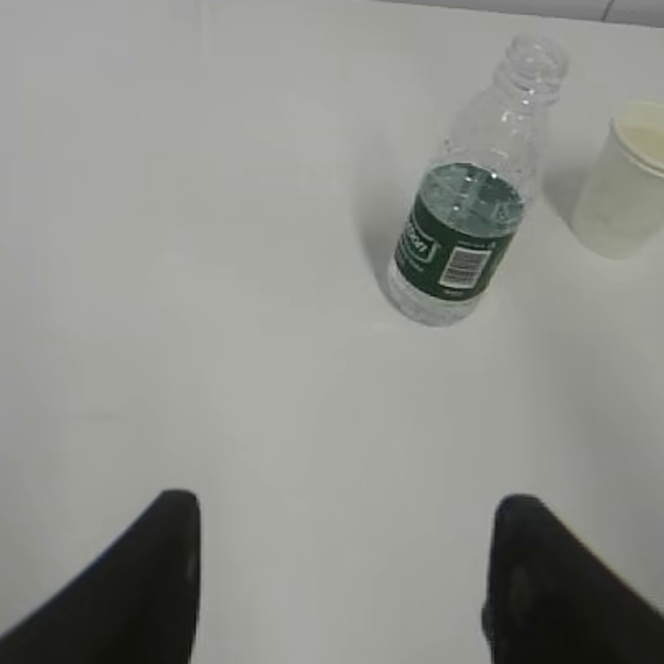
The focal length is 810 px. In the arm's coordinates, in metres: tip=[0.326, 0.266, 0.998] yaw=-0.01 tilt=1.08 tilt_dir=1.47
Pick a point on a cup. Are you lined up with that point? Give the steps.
Cup: at (645, 180)
Spot straight below the gripper: below the picture
Offset right in the picture ≈ 0.219 m
Offset up in the picture ≈ 0.339 m
Picture right, in the arm's axes = (cos(yaw), sin(yaw)) = (cos(-0.01), sin(-0.01)) = (1.000, -0.010)
Picture up, in the arm's axes = (-sin(yaw), cos(yaw)) = (0.010, 1.000)
Move = offset right × picture right + offset up × picture up = 0.219 × (1.000, -0.010) + 0.339 × (0.010, 1.000) = (0.222, 0.337) m
New position = tip + move = (0.326, 0.266) + (0.222, 0.337) = (0.548, 0.603) m
Length of the move = √(0.222² + 0.337²) = 0.404 m
Lined up (within 0.02 m)? 0.404 ≥ 0.02, so no
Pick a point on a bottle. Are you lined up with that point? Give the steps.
Bottle: at (467, 224)
Spot straight below the gripper: below the picture
Offset right in the picture ≈ 0.092 m
Offset up in the picture ≈ 0.259 m
Picture right, in the arm's axes = (cos(yaw), sin(yaw)) = (cos(-0.01), sin(-0.01)) = (1.000, -0.010)
Picture up, in the arm's axes = (-sin(yaw), cos(yaw)) = (0.010, 1.000)
Move = offset right × picture right + offset up × picture up = 0.092 × (1.000, -0.010) + 0.259 × (0.010, 1.000) = (0.095, 0.258) m
New position = tip + move = (0.326, 0.266) + (0.095, 0.258) = (0.421, 0.524) m
Length of the move = √(0.095² + 0.258²) = 0.275 m
Lined up (within 0.02 m)? 0.275 ≥ 0.02, so no
